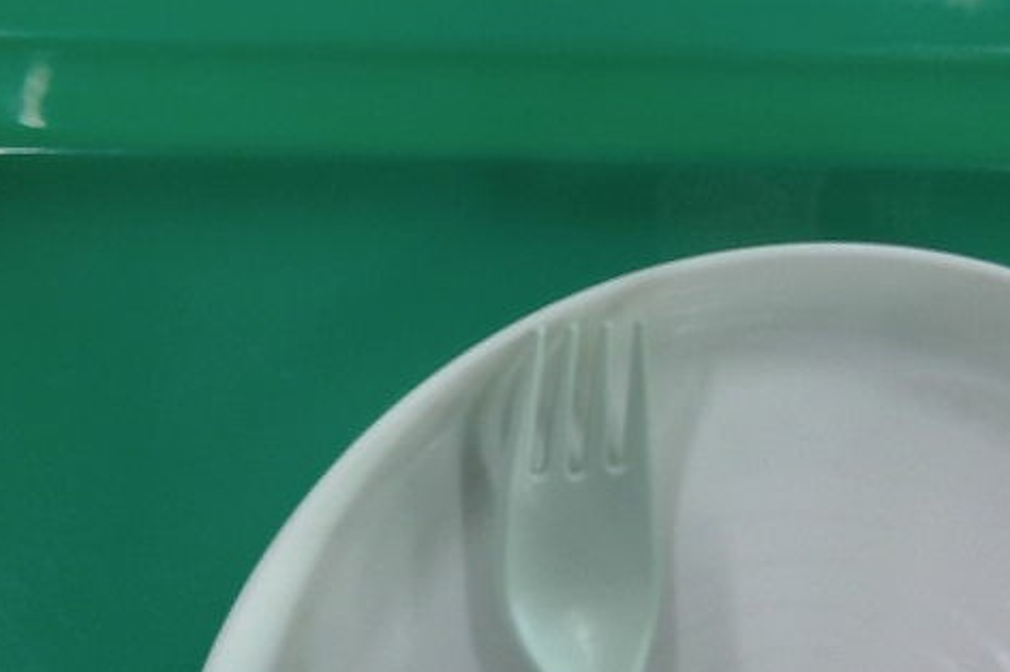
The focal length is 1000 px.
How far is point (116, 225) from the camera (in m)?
0.157
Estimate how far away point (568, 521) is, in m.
0.146
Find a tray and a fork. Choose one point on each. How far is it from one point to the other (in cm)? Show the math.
Tray: at (167, 204), depth ≈ 15.7 cm
Fork: at (580, 553), depth ≈ 14.7 cm
Offset across the image ≈ 8.3 cm
Depth offset = 15.7 - 14.7 = 1.0 cm
Straight-line distance = √(offset across the image² + depth offset²) = √(8.3² + 1.0²) = 8.4 cm
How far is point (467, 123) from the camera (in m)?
0.152
